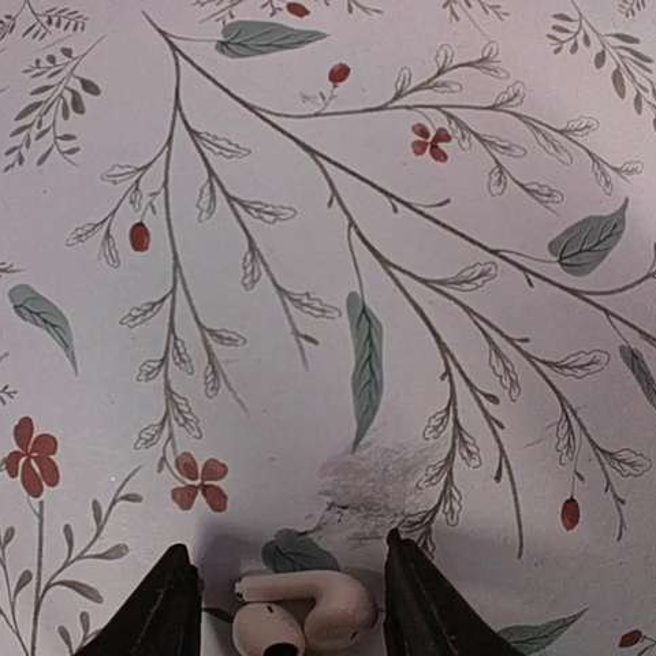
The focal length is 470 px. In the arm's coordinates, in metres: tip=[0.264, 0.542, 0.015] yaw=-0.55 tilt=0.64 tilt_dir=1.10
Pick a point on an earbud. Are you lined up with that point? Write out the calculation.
Earbud: pixel (342, 614)
Going straight down, the gripper lands at: (291, 558)
Error right in the image ≈ 0.011 m
Error up in the image ≈ -0.012 m
Image right, in the arm's axes = (cos(yaw), sin(yaw)) = (cos(-0.55), sin(-0.55)) = (0.853, -0.523)
Image up, in the arm's axes = (-sin(yaw), cos(yaw)) = (0.523, 0.853)
Move = error right · image right + error up · image up = 0.011 · (0.853, -0.523) + (-0.012) · (0.523, 0.853) = (0.003, -0.016) m
Goal = tip + move = (0.264, 0.542) + (0.003, -0.016) = (0.267, 0.526) m
Distance to move = √(0.003² + (-0.016)²) = 0.016 m
Lined up (within 0.02 m)? 0.016 < 0.02, so yes
